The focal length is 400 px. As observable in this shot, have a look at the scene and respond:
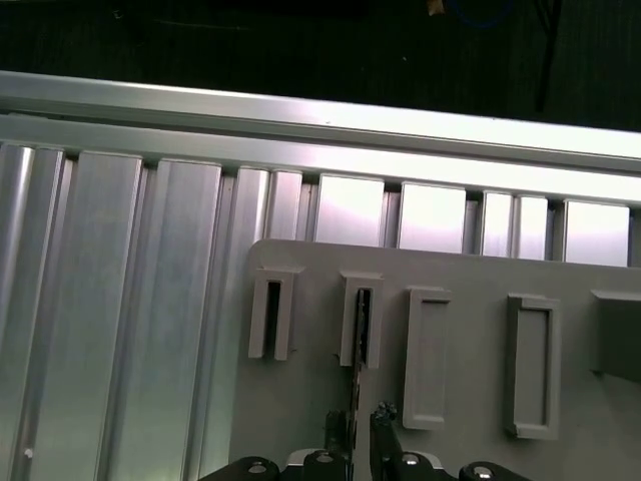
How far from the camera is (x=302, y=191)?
0.627ft

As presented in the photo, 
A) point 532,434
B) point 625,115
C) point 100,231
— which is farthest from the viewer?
point 625,115

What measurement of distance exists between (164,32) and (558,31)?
1.035m

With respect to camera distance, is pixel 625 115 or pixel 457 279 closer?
pixel 457 279

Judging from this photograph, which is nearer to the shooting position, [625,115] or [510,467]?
[510,467]

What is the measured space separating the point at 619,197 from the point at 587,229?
2.3 centimetres

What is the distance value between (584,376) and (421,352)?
79 millimetres

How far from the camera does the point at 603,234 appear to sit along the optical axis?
7.46 inches

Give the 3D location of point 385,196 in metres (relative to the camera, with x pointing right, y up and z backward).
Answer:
(0.032, 0.024, -0.192)

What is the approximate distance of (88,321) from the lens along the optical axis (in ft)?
0.602

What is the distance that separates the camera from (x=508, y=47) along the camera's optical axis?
1.029 m

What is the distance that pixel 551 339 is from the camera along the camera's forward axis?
0.168m

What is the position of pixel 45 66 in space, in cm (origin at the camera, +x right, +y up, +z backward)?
(-70.9, 46.5, -101.7)

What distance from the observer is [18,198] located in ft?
0.611

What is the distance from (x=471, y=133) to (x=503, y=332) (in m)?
0.094

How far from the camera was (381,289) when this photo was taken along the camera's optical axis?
16.0cm

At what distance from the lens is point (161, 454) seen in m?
0.181

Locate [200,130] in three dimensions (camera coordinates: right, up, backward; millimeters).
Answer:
(-57, 56, -191)

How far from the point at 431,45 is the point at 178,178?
1.032 metres

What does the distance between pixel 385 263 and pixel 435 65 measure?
3.283 feet

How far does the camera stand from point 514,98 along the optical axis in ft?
3.343

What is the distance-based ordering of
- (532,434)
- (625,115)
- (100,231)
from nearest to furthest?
(532,434)
(100,231)
(625,115)

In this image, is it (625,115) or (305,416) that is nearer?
(305,416)
